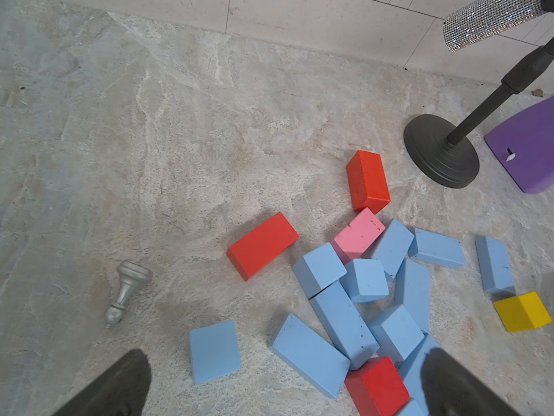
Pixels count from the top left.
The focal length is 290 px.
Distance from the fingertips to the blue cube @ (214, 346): 10.6 cm.
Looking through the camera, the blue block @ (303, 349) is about 21.4 cm away.
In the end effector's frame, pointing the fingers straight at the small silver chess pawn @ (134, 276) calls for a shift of 10.3 cm left and 4.6 cm down.
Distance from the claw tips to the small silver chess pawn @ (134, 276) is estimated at 14.4 cm.
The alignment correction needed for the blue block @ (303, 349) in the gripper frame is 1.2 cm right and 10.5 cm down.
